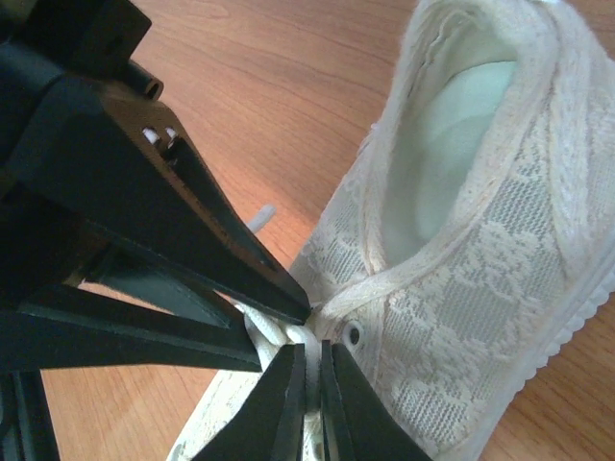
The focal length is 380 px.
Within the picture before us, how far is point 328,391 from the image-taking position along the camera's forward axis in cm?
7.1

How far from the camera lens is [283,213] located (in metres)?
0.204

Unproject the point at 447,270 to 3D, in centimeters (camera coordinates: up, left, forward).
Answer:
(-0.9, -3.1, 8.4)

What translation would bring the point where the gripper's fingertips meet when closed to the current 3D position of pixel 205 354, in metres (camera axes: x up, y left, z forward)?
(0.001, 0.028, 0.004)

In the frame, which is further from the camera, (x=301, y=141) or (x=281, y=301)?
(x=301, y=141)

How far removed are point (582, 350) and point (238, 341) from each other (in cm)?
10.7

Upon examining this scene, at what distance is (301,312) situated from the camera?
107mm

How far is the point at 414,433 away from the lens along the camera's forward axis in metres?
0.086

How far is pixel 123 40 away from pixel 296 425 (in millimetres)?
106

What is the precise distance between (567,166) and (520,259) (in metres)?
0.021

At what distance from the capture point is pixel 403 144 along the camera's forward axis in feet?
0.341

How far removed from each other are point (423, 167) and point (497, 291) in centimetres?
4.2

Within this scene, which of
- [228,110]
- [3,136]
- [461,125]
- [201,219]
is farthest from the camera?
[228,110]

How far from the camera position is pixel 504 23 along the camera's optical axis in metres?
0.076

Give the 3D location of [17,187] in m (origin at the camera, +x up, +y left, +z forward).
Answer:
(0.009, 0.059, 0.076)

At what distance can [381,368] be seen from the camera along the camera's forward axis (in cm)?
9.1

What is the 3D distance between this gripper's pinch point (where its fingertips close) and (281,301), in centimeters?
1.8

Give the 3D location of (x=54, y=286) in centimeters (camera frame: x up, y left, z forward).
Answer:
(-1.3, 5.8, 8.5)

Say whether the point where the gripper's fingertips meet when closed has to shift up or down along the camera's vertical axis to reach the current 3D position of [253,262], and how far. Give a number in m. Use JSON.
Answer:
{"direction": "up", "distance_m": 0.025}

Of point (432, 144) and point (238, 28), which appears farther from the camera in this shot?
point (238, 28)

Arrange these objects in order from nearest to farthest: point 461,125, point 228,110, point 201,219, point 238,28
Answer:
point 201,219 < point 461,125 < point 228,110 < point 238,28

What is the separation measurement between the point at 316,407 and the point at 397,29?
0.186 metres

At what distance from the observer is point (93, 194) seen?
7.1 cm

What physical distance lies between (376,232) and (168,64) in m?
0.306

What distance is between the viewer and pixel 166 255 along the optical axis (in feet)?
0.274

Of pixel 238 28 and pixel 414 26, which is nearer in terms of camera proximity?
pixel 414 26

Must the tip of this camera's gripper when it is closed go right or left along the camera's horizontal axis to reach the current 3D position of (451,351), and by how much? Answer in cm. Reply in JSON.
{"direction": "right", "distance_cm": 3.1}
